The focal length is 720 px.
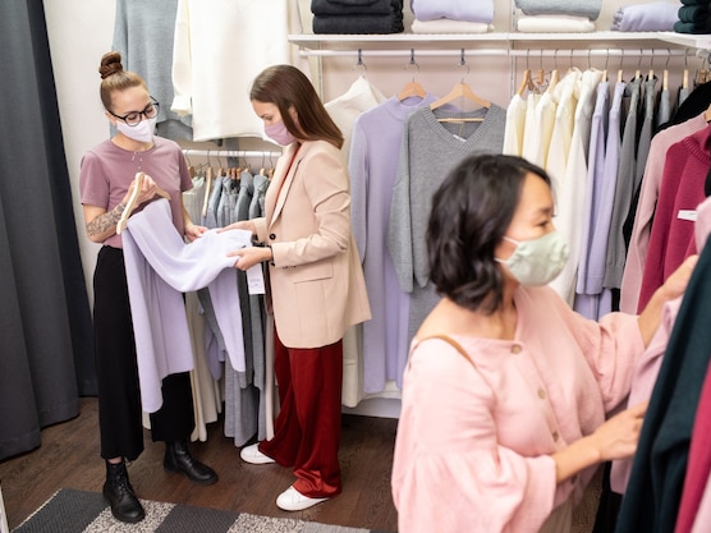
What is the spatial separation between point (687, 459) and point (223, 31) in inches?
97.8

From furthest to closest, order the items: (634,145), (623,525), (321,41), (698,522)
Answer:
1. (321,41)
2. (634,145)
3. (623,525)
4. (698,522)

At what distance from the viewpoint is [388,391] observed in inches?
128

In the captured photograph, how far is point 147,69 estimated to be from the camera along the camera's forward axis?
3.07 m

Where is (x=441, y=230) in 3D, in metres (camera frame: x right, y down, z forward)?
(0.15, -0.06, 1.25)

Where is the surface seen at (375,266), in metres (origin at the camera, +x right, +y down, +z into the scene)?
(0.08, 0.00, 2.97)

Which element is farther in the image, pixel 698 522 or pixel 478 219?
pixel 478 219

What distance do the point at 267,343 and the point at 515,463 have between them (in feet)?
6.22

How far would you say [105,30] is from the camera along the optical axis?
131 inches

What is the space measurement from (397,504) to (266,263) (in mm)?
1572

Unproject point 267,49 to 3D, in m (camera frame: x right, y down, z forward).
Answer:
(-0.36, -0.89, 2.95)

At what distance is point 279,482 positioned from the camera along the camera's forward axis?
289 cm

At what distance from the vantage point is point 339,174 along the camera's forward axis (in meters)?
2.48

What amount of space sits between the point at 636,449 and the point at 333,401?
1.70 metres

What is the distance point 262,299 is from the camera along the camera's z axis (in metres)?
2.99

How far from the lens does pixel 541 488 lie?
1216 millimetres

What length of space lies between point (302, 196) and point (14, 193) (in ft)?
4.64

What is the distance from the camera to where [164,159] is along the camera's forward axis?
265 cm

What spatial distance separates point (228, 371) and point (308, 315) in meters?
0.64

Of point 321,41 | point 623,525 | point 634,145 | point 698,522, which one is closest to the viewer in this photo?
point 698,522

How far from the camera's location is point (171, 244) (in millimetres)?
2580

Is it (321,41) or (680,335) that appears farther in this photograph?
(321,41)

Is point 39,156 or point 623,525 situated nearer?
point 623,525
